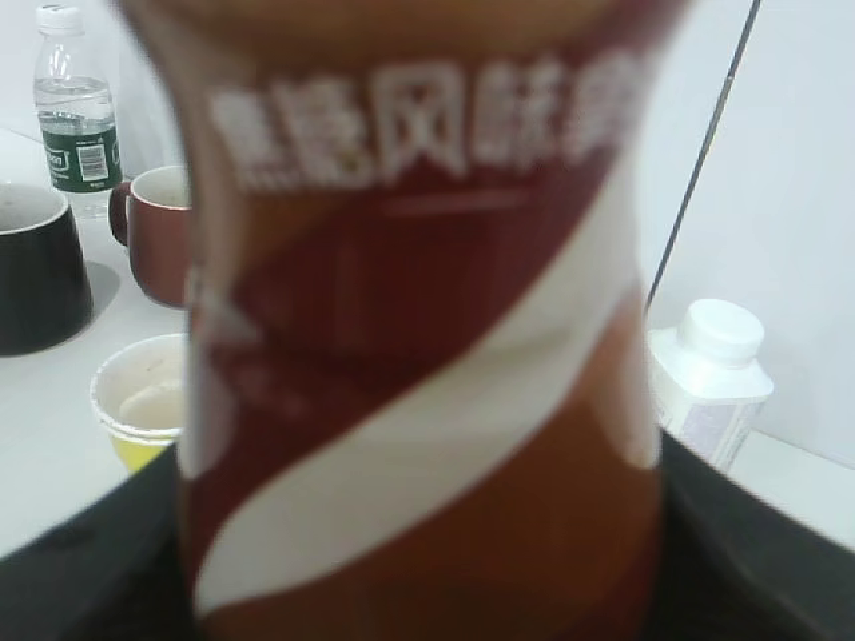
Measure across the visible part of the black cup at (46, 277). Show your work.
True span ~ 9.7 cm
Opposite edges: (46, 188), (46, 346)
Apparent span = 346 - 188 = 158 px
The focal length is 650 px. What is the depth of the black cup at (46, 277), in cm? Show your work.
Depth = focal length * true span / apparent span = 650 * 9.7 / 158 = 39.9 cm
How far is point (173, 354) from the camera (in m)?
0.33
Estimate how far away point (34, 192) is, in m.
0.41
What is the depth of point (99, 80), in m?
0.52
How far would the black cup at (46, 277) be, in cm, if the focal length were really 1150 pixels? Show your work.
Depth = focal length * true span / apparent span = 1150 * 9.7 / 158 = 70.6 cm
